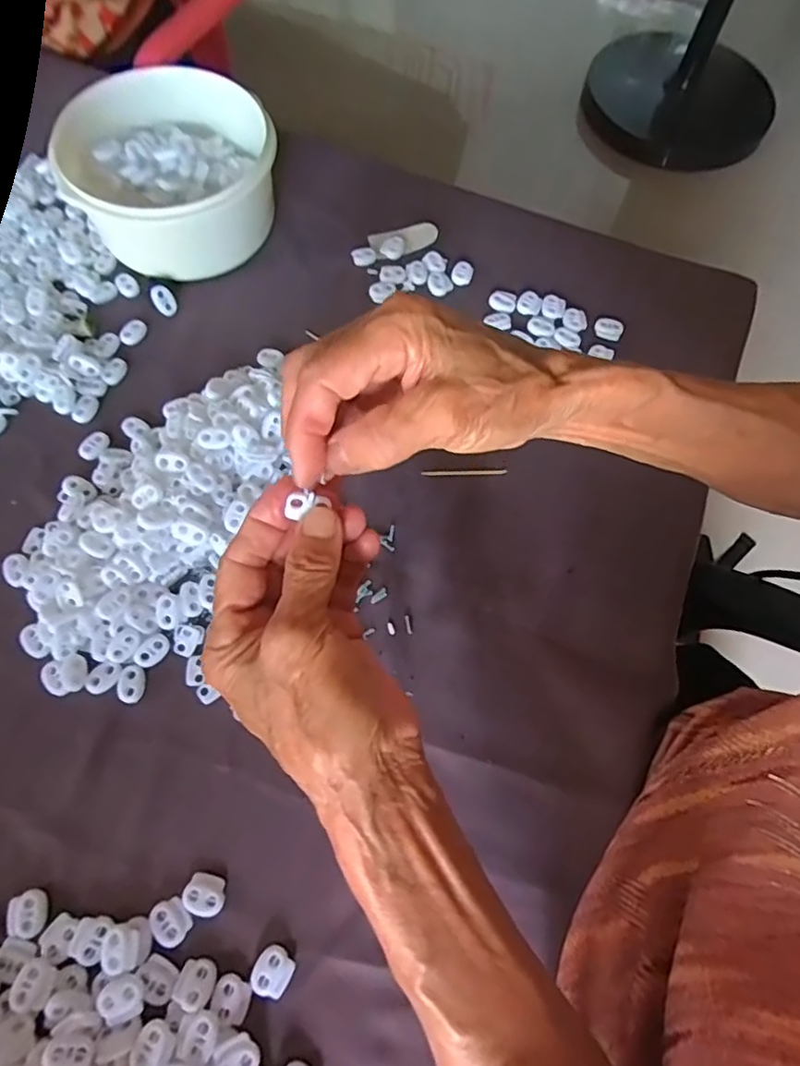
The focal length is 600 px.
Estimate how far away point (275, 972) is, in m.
0.312
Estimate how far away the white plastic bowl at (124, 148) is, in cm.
48.1
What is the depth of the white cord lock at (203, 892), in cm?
32.7
